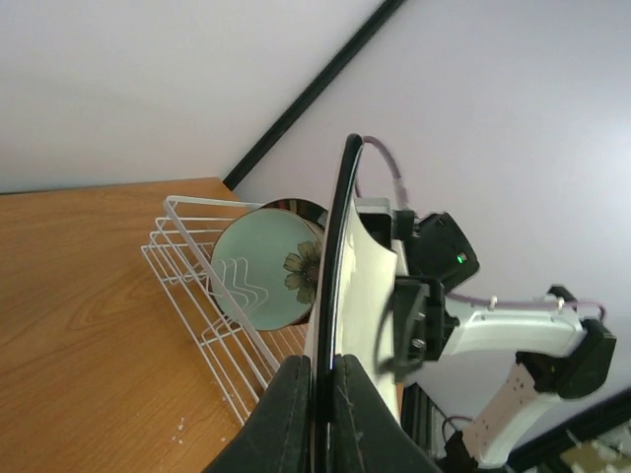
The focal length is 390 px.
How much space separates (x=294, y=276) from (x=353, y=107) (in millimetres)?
505

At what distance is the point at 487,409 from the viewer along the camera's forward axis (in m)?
0.611

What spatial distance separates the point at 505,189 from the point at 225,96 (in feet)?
2.092

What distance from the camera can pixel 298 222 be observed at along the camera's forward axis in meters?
0.629

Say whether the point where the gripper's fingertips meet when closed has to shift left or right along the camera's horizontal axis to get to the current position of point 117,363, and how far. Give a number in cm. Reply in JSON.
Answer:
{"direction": "left", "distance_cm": 22.6}

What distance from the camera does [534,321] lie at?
437 mm

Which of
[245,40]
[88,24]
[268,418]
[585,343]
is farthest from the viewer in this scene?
[245,40]

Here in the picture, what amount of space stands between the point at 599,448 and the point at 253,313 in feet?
2.586

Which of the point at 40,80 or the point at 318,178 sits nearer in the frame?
the point at 40,80

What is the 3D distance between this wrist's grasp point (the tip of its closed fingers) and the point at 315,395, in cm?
1.4

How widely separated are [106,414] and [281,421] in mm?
421

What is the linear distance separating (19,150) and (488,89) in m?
0.868

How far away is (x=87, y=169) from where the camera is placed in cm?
58.7

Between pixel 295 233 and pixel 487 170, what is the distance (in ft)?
1.674

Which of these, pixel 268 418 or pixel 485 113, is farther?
pixel 485 113

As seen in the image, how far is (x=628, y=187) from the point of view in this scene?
0.798m

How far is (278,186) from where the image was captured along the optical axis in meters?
1.034

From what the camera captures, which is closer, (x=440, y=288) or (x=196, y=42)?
(x=440, y=288)

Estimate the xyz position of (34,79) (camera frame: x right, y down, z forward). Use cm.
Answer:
(-29.4, -16.8, 40.3)

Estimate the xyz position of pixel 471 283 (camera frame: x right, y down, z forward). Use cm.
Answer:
(38.1, 10.9, 91.9)

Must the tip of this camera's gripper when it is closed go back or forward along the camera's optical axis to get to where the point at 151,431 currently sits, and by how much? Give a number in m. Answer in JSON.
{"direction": "forward", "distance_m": 0.320}

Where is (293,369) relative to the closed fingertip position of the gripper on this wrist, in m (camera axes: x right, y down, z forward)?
(-0.005, -0.007, -0.013)

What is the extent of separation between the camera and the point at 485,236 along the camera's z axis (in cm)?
89.8

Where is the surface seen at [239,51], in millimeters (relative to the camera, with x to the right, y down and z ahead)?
(-118, -300, 619)

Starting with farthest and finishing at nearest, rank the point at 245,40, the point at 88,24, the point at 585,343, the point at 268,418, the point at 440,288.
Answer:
the point at 245,40 → the point at 585,343 → the point at 88,24 → the point at 440,288 → the point at 268,418

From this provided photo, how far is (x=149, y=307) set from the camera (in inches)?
21.01

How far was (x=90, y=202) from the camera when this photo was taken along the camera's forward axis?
593mm
